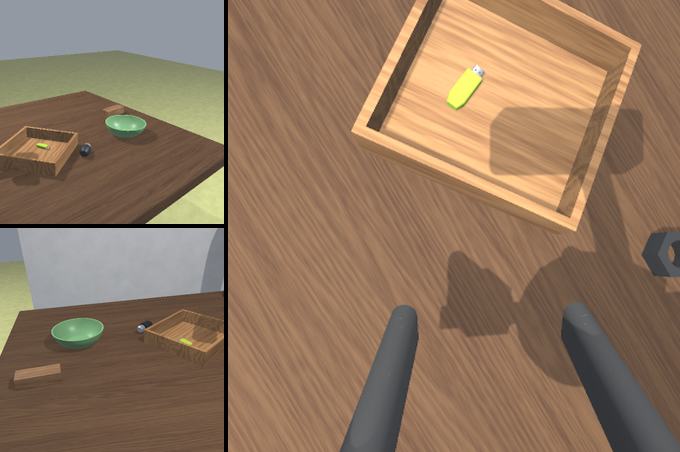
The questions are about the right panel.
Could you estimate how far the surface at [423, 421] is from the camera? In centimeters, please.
Roughly 20.2 cm
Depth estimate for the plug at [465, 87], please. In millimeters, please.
Roughly 216 mm
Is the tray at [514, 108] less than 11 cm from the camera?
No
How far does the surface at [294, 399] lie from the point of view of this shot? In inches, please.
Roughly 7.7 in
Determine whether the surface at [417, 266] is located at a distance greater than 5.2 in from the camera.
Yes
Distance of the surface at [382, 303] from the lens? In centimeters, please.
Roughly 20.7 cm
